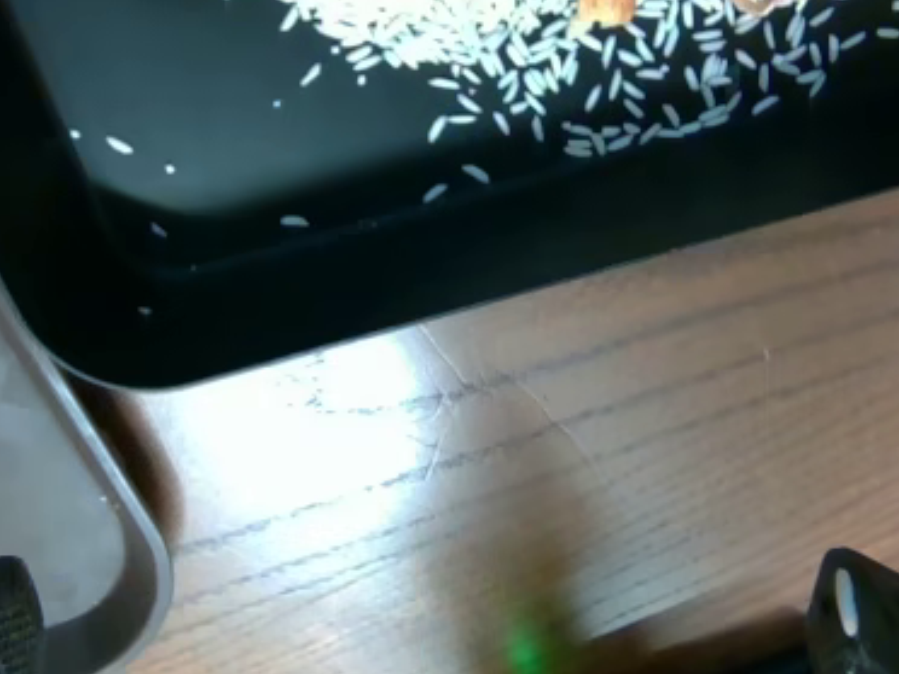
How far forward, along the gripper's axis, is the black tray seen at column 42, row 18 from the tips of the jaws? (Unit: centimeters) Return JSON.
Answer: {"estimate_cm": 10.6}
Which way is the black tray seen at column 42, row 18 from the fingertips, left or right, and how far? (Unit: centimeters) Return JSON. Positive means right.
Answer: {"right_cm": -7.8}
